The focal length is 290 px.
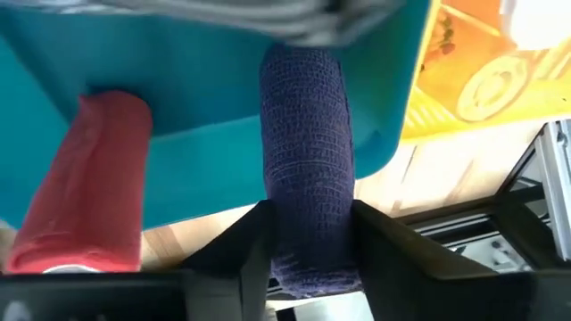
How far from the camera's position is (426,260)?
0.062 m

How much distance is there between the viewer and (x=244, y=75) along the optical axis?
16.9 centimetres

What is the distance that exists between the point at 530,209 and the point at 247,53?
34.6 centimetres

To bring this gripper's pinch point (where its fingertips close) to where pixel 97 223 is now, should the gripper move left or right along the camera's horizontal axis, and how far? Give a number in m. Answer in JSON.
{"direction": "left", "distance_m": 0.074}

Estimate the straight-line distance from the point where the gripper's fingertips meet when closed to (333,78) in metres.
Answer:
0.054

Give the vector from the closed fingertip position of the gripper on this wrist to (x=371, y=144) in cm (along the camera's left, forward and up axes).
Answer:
(-3.7, 5.2, 3.0)

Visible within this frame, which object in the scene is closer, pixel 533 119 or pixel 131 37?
pixel 131 37

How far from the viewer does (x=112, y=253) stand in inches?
3.71

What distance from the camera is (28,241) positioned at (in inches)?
3.46

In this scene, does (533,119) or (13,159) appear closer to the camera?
(13,159)

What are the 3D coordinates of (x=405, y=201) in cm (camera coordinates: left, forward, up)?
(-12.5, 30.6, -4.0)

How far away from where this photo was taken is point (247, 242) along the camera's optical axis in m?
0.071

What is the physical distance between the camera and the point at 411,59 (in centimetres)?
12.0

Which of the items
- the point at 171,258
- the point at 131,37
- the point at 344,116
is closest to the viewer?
the point at 344,116

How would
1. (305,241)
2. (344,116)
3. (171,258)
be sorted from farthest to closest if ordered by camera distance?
(171,258)
(344,116)
(305,241)

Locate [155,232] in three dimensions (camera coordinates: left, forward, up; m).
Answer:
(0.110, 0.241, -0.058)

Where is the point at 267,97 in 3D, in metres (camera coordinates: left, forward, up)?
(0.008, 0.117, 0.026)

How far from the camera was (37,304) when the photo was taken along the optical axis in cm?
3.6

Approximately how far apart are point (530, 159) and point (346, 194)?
0.311 metres

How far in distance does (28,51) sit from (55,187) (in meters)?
0.080

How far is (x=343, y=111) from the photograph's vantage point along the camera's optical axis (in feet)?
0.374

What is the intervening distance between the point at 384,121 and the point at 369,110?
0.040ft

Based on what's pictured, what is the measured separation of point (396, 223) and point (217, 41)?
0.419ft

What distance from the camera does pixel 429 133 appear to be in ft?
0.522

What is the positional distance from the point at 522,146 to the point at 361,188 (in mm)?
172

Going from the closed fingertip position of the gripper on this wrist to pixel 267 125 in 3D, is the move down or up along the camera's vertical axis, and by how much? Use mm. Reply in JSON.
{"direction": "up", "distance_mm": 34}

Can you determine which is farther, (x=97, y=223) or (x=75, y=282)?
(x=97, y=223)
